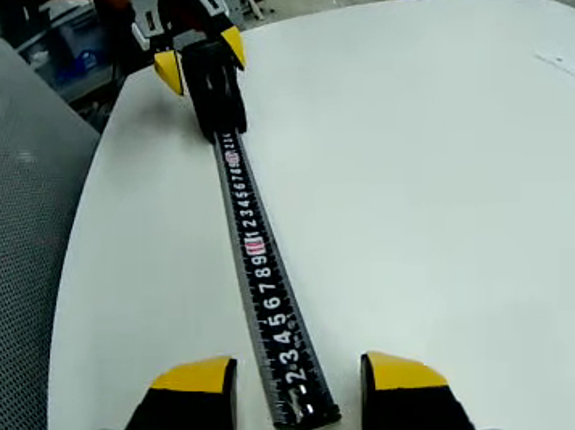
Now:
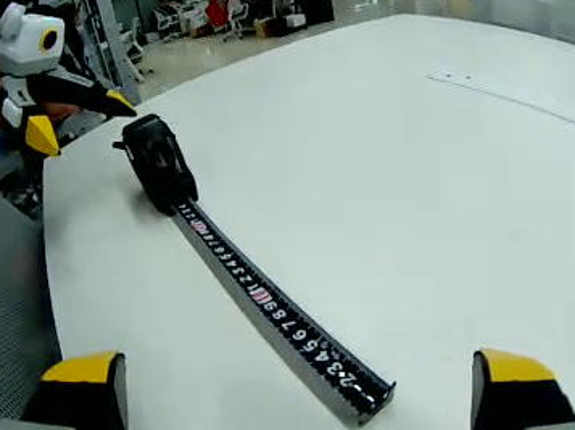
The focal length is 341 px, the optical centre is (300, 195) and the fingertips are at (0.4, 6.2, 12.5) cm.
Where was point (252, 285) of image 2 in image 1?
[251, 232]
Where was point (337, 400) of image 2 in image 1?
[272, 395]
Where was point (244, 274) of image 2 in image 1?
[250, 218]
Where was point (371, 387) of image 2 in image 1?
[316, 397]
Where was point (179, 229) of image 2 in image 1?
[215, 158]
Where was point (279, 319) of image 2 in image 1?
[259, 278]
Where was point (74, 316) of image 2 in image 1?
[91, 227]
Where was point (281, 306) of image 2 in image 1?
[269, 264]
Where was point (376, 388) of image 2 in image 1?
[317, 400]
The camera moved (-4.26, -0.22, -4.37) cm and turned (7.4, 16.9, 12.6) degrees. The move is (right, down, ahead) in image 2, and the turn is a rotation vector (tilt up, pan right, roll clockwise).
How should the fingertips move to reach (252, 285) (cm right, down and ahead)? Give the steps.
In image 1: (251, 232)
Lens distortion: small
Corrected for the turn = (251, 232) rotated by (-7.4, -16.9, -12.6) degrees = (154, 306)
Disparity in x = 154 - 252 = -98 px
Pixels from centre = 154 - 300 = -146 px
Depth = (focal length * move right - pixels from centre * move ahead) / disparity = (341 * (-4.26) - (-146) * (-4.37)) / (-98) = (-1452.66 - 638.02) / (-98) = -2090.68 / (-98) = 21.3 cm
Right of the camera ≈ -3.1 cm
Down from the camera ≈ 5.8 cm
Offset = (right, down, depth) - fingertips = (-3.1, 5.8, 21.3) - (0.4, 6.2, 12.5) = (-3.5, -0.4, 8.8) cm
Would closing now pinch that exact spot? no
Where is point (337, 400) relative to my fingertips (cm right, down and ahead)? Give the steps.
In image 1: (272, 395)
Lens distortion: large, but it has little effect on this depth
Corrected for the turn = (272, 395) rotated by (-7.4, -16.9, -12.6) degrees = (216, 486)
Disparity in x = 216 - 337 = -121 px
Pixels from centre = 216 - 300 = -84 px
Depth = (focal length * move right - pixels from centre * move ahead) / disparity = (341 * (-4.26) - (-84) * (-4.37)) / (-121) = (-1452.66 - 367.08) / (-121) = -1819.74 / (-121) = 15.0 cm
Right of the camera ≈ 1.9 cm
Down from the camera ≈ 10.4 cm
Offset = (right, down, depth) - fingertips = (1.9, 10.4, 15.0) - (0.4, 6.2, 12.5) = (1.5, 4.2, 2.5) cm
Would closing now pinch that exact spot? no
